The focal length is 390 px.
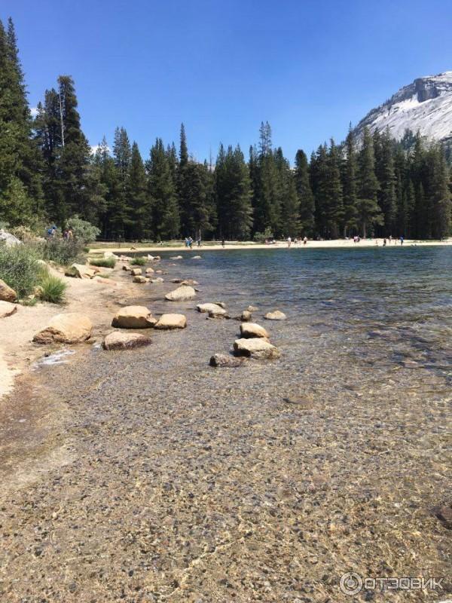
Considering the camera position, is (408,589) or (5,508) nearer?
(408,589)

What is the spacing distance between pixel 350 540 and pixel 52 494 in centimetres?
282

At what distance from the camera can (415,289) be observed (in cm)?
1967

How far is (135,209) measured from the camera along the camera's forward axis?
250 ft

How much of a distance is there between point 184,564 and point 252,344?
5.71m

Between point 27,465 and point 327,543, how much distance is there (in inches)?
128

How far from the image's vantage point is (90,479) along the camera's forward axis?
13.6 ft

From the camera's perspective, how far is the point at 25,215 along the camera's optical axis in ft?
104

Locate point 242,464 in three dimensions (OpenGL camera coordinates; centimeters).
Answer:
(18, -184, -445)

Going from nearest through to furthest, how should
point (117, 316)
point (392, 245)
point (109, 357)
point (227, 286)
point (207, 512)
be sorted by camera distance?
point (207, 512) < point (109, 357) < point (117, 316) < point (227, 286) < point (392, 245)

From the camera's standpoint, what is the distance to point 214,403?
6.18 metres

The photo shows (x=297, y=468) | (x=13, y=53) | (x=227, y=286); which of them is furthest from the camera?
(x=13, y=53)

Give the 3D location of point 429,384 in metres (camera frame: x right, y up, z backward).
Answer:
(3.52, -1.45, -6.84)

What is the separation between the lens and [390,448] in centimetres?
477

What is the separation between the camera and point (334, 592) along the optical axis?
2.83 metres

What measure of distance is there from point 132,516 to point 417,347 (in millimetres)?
7730

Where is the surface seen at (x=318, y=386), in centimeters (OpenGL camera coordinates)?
(161, -147, -685)

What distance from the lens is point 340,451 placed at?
471 cm

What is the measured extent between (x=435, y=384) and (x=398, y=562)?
4.46m

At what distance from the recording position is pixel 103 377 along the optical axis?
736 centimetres

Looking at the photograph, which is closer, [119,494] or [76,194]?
[119,494]

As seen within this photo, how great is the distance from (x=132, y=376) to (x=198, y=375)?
1.25m

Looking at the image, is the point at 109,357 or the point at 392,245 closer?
the point at 109,357
